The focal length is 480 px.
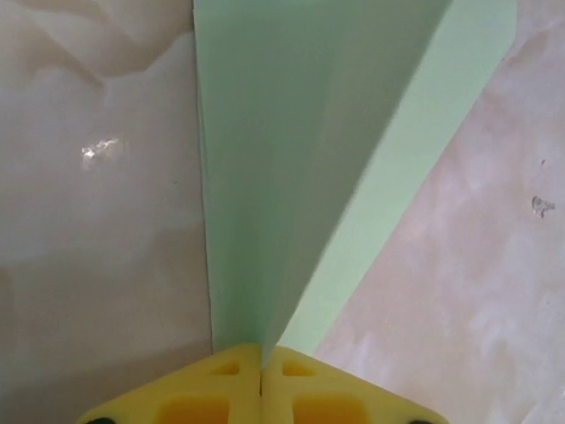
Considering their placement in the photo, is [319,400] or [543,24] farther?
[543,24]

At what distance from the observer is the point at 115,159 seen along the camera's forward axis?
0.079m

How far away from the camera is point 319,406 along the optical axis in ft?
0.240

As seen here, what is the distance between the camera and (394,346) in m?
0.118

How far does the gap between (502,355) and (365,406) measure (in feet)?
0.293

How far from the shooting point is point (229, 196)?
3.62 inches

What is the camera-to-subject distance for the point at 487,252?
0.441 feet

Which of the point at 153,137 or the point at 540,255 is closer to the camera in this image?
the point at 153,137

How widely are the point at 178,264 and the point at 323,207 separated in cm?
3.4

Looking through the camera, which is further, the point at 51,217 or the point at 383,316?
the point at 383,316

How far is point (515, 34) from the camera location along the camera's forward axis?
135mm

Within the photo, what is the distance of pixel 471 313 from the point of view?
0.133 m

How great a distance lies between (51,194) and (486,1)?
0.118 meters

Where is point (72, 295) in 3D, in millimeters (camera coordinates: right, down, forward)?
(-35, 14, 77)

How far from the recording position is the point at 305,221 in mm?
101

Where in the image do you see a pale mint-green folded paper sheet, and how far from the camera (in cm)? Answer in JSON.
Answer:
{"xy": [327, 84], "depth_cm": 10.2}

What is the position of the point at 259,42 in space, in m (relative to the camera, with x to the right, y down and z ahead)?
(-0.005, -0.034, 0.093)

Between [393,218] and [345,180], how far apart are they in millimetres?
17
